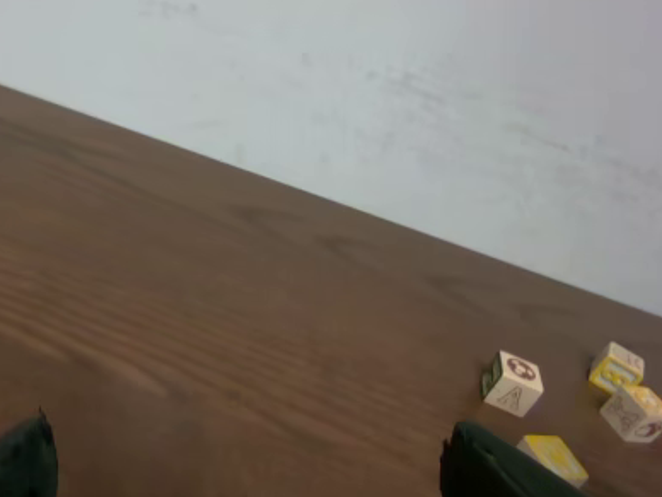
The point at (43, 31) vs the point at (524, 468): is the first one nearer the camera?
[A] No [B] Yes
A
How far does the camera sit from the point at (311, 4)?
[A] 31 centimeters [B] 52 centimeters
B
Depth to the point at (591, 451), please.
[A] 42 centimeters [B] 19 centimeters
A
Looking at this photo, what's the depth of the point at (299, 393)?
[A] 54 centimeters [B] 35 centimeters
B
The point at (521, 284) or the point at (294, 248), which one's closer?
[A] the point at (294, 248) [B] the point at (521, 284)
A
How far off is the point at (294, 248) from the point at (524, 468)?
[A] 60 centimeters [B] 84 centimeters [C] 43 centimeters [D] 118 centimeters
C
